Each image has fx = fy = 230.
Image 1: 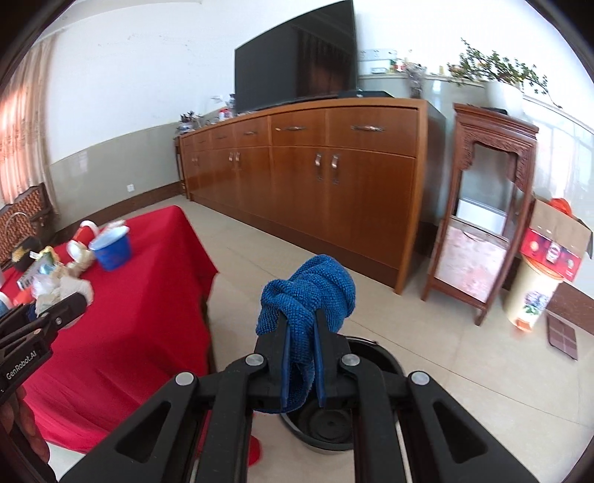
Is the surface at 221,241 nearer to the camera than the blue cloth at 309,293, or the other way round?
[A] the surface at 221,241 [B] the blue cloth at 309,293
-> B
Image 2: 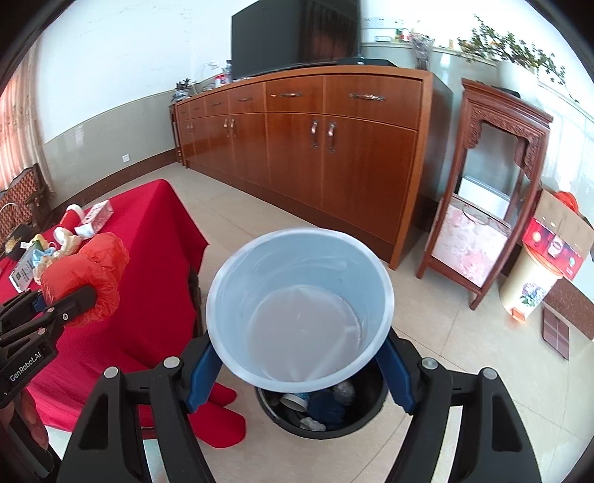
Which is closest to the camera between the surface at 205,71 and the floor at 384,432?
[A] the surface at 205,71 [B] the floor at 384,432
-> B
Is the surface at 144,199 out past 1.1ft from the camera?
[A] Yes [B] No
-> A
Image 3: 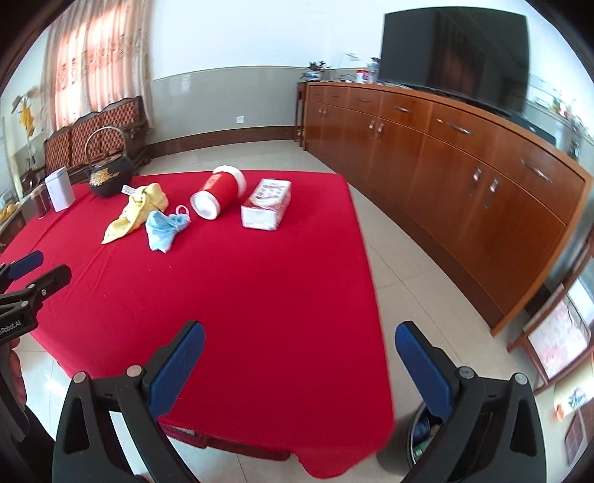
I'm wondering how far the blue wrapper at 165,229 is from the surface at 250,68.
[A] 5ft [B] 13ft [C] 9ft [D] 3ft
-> C
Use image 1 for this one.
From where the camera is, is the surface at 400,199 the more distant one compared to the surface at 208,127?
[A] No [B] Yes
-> A
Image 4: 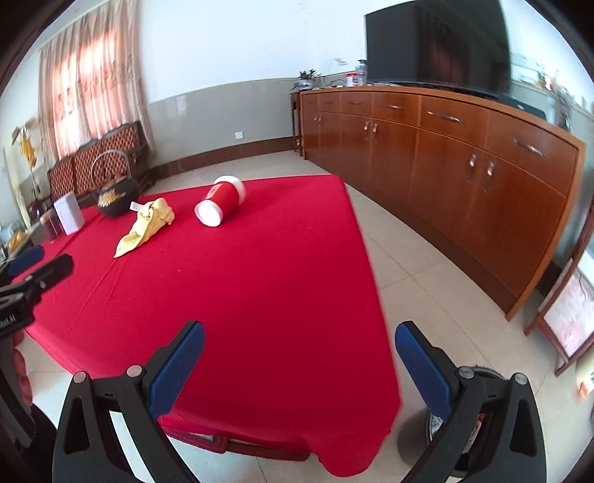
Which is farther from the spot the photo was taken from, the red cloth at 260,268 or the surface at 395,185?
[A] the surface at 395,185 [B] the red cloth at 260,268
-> A
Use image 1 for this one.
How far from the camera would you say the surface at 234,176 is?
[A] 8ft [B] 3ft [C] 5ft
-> C
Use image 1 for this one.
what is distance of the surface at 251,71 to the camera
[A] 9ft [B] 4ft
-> B
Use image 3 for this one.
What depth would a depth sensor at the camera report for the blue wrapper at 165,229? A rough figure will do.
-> 1ft
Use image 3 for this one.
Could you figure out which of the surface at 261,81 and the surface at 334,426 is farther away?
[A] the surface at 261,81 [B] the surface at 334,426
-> A
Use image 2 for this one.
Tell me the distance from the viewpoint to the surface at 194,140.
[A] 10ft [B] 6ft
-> B
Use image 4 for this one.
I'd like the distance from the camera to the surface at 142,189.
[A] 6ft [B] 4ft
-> A
